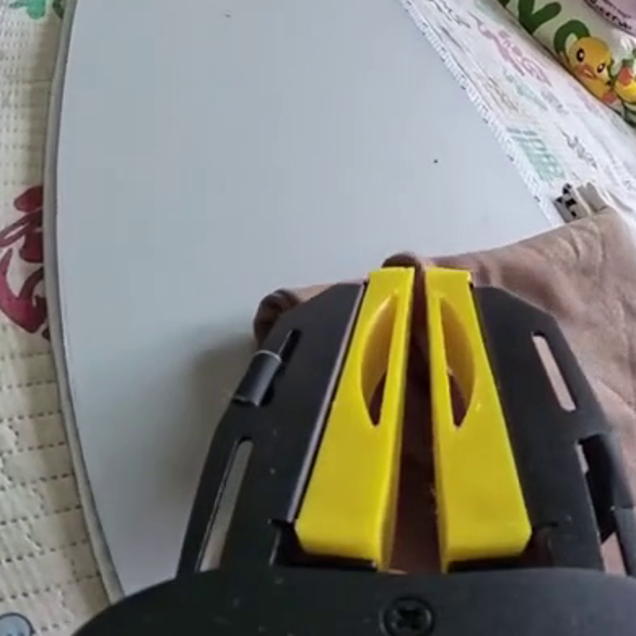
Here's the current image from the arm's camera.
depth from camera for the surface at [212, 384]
21.4 cm.
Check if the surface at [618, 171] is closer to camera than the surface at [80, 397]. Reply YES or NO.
NO.
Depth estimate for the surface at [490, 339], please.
9.2 cm.
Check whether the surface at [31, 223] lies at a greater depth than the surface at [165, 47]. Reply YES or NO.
NO.
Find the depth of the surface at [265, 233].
27.1 cm.
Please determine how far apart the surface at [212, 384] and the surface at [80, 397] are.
6.0 cm.
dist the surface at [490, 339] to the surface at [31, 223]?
24.1 cm.
